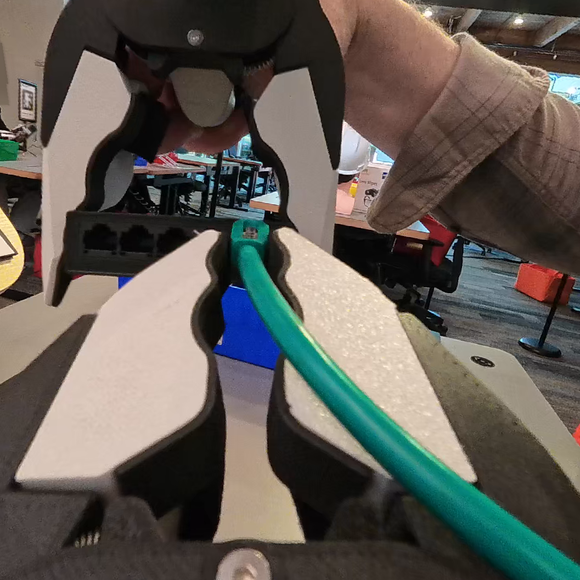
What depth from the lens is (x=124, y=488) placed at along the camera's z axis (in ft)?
0.20

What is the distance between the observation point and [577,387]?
2641 mm

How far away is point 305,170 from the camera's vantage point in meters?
0.17

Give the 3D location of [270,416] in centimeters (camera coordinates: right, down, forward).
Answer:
(-0.4, 2.3, 8.1)

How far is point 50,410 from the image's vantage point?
0.07m

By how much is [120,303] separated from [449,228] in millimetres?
292

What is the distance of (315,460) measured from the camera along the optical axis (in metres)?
0.07

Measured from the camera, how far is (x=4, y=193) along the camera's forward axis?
229.9 cm

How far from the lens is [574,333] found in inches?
142.98

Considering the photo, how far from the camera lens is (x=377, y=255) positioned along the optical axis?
8.398ft

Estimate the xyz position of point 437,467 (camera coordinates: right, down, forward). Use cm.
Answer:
(1.9, 2.3, 6.2)

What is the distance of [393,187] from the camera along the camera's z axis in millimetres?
288

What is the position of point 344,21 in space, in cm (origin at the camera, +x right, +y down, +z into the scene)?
(2.6, -13.8, 22.4)
